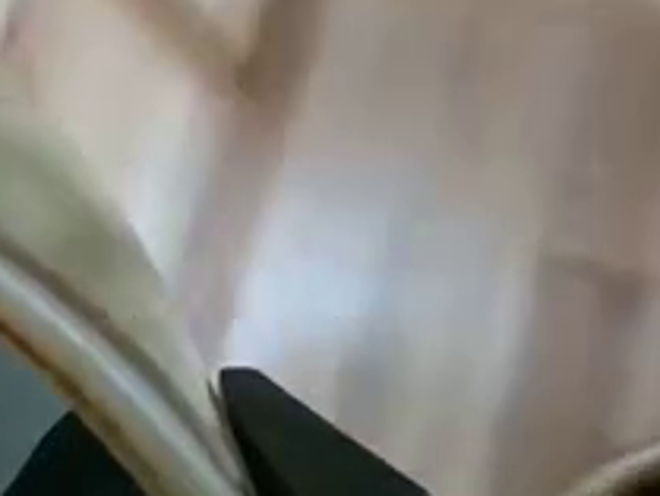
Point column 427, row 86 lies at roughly 39.5 cm from the camera.
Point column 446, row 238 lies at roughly 37.3 cm from the camera.
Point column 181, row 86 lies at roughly 41.3 cm from the camera.
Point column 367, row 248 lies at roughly 38.0 cm from the camera.
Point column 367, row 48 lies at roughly 40.3 cm from the camera.
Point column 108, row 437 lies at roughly 6.7 cm from the camera.
